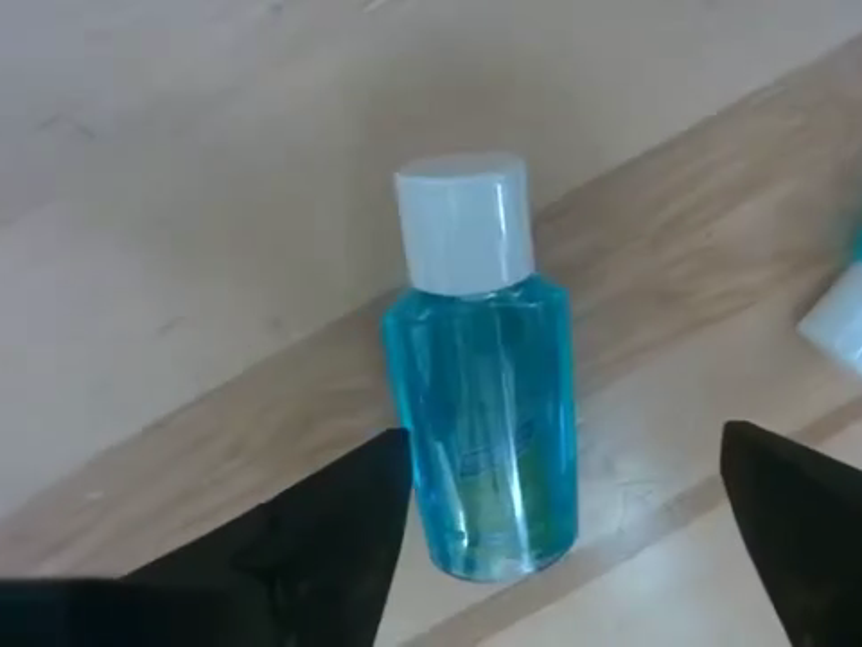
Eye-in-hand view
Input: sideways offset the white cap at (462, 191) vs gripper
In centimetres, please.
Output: 1.9 cm left.
